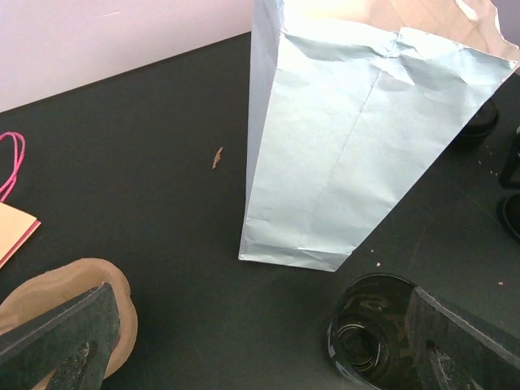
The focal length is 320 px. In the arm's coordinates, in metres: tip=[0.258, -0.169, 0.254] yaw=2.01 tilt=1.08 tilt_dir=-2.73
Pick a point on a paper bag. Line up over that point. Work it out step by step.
Paper bag: pixel (366, 87)
Going straight down, the gripper lands at: (249, 387)
Error right in the picture ≈ 0.056 m
Error up in the picture ≈ 0.122 m
Picture right, in the arm's axes = (cos(yaw), sin(yaw)) = (cos(2.01), sin(2.01)) = (-0.425, 0.905)
Picture up, in the arm's axes = (-sin(yaw), cos(yaw)) = (-0.905, -0.425)
Move = error right · picture right + error up · picture up = 0.056 · (-0.425, 0.905) + 0.122 · (-0.905, -0.425) = (-0.134, -0.001) m
Target = tip + move = (0.258, -0.169) + (-0.134, -0.001) = (0.124, -0.170) m
Distance to move = √((-0.134)² + (-0.001)²) = 0.134 m
Lined up to begin with (within 0.02 m)? 0.134 ≥ 0.02, so no
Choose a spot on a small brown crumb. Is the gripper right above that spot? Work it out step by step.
Small brown crumb: pixel (217, 156)
Going straight down, the gripper lands at: (249, 387)
Error right in the picture ≈ -0.053 m
Error up in the picture ≈ 0.278 m
Picture right, in the arm's axes = (cos(yaw), sin(yaw)) = (cos(2.01), sin(2.01)) = (-0.425, 0.905)
Picture up, in the arm's axes = (-sin(yaw), cos(yaw)) = (-0.905, -0.425)
Move = error right · picture right + error up · picture up = -0.053 · (-0.425, 0.905) + 0.278 · (-0.905, -0.425) = (-0.229, -0.166) m
Target = tip + move = (0.258, -0.169) + (-0.229, -0.166) = (0.029, -0.335) m
Distance to move = √((-0.229)² + (-0.166)²) = 0.283 m
Lined up (within 0.02 m)? 0.283 ≥ 0.02, so no
